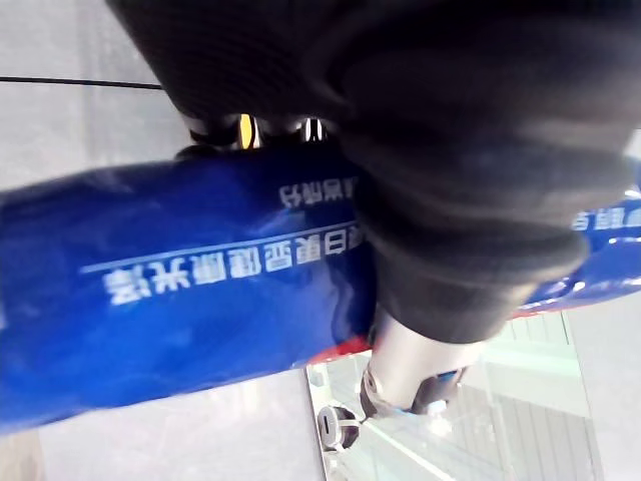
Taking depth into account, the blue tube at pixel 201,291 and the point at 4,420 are 6.0 centimetres apart.
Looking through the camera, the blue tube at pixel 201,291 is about 7.0 centimetres away.
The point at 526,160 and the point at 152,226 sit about 7.7 centimetres from each other.
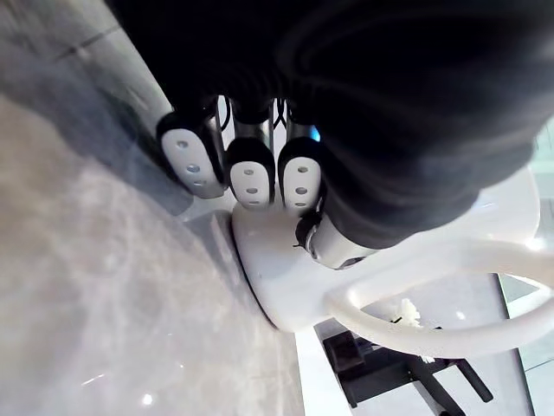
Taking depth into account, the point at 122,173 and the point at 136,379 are 5.5 centimetres apart.
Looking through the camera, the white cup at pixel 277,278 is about 14.4 centimetres away.
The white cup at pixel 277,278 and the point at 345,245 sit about 6.4 centimetres from each other.
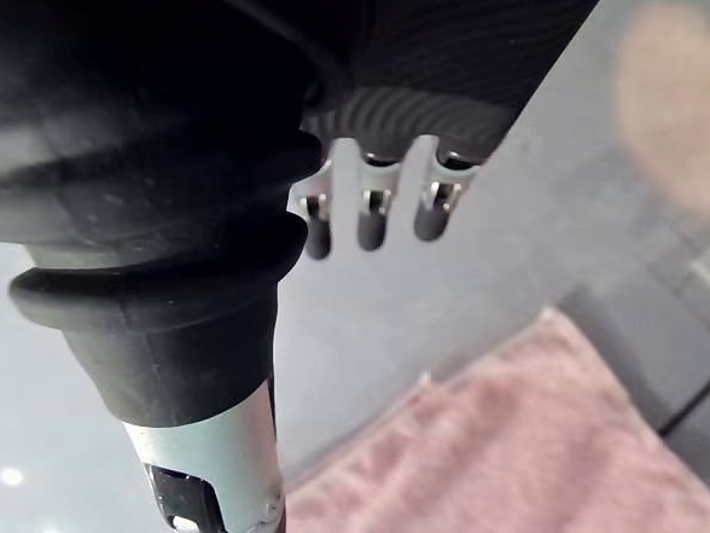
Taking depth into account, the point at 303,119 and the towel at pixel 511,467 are 36.9 centimetres apart.
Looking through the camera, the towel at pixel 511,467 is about 32.8 centimetres away.
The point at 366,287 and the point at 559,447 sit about 23.7 centimetres from each other.
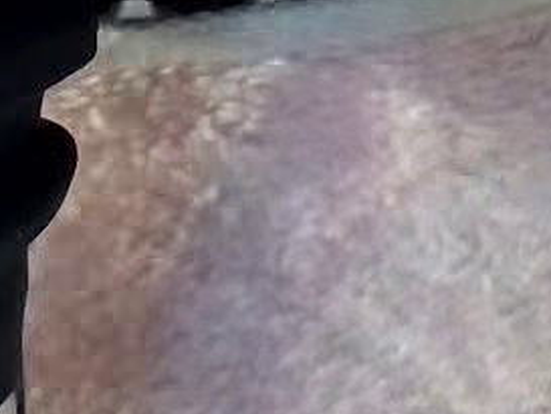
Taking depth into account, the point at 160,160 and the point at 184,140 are 0.5 centimetres apart.
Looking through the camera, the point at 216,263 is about 10.7 centimetres away.
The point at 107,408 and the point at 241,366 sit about 2.6 centimetres from each other.
